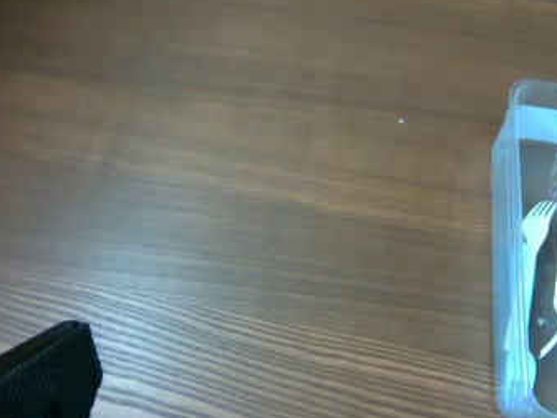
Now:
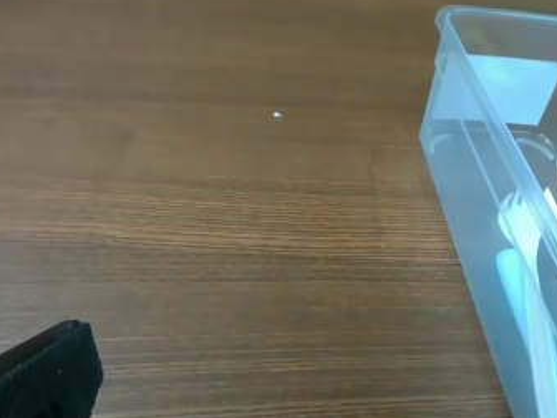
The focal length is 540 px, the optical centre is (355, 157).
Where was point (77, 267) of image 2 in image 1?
[288, 218]
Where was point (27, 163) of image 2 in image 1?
[258, 147]
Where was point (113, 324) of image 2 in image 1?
[304, 252]
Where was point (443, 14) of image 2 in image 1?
[514, 87]
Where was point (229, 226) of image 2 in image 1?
[365, 202]
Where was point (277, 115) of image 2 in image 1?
[401, 121]
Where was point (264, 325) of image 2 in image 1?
[377, 265]
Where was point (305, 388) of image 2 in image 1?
[394, 300]
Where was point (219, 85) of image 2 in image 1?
[366, 91]
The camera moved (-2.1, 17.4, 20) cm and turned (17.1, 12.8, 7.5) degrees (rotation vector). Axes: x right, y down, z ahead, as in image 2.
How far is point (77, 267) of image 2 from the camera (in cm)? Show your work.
Same point in image 1: (288, 218)
Lens distortion: small
Without the rotation = (288, 218) rotated by (-17.1, -12.8, -7.5) degrees = (169, 420)
Parallax in y = 420 - 267 = 153 px
Pixels from centre = 420 - 157 = 263 px
Depth = (focal length · move down - pixels from centre · move ahead) / parallax = (540 · 17.4 - 263 · 20) / 153 = (9396 - 5260) / 153 = 4136 / 153 = 27.0 cm
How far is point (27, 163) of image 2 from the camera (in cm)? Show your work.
Same point in image 1: (258, 147)
Lens distortion: small
Without the rotation = (258, 147) rotated by (-17.1, -12.8, -7.5) degrees = (128, 341)
Parallax in y = 341 - 163 = 178 px
Pixels from centre = 341 - 157 = 184 px
Depth = (focal length · move down - pixels from centre · move ahead) / parallax = (540 · 17.4 - 184 · 20) / 178 = (9396 - 3680) / 178 = 5716 / 178 = 32.1 cm
